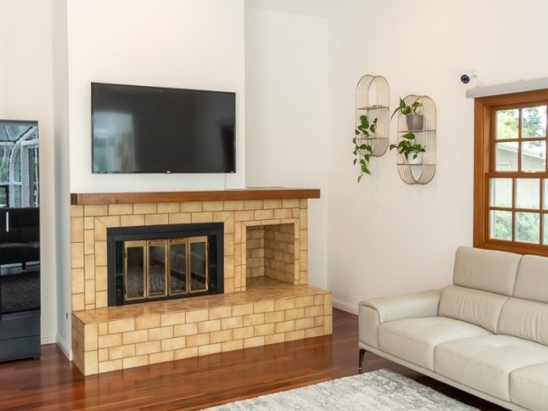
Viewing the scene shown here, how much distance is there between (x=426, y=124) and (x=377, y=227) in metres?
1.13

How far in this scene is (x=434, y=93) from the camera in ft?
17.4

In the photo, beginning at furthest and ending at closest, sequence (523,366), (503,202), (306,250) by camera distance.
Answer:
(306,250), (503,202), (523,366)

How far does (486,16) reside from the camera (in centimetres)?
475

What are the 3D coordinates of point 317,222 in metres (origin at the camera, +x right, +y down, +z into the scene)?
(0.48, 0.17, 6.79)

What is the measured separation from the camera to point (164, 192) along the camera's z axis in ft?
17.2

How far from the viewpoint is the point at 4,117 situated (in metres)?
5.34

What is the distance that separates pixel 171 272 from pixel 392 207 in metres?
2.01

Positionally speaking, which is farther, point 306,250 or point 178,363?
point 306,250

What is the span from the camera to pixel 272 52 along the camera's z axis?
21.3ft

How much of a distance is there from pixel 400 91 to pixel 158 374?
3.10 metres

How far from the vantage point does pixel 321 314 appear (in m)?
5.62

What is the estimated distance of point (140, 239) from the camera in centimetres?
531

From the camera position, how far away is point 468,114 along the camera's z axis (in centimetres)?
500

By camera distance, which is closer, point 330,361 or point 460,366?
point 460,366

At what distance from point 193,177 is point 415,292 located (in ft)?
6.88

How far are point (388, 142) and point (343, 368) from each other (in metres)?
2.18

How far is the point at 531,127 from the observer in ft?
15.1

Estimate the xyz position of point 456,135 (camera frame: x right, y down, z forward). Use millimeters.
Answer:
(1474, -565, 5115)

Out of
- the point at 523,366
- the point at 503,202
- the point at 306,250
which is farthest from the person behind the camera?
the point at 306,250

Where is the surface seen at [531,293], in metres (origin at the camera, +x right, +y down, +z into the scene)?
(1.68, 0.57, 4.14)

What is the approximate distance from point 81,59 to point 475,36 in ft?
9.81

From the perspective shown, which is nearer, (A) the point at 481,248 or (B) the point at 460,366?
(B) the point at 460,366
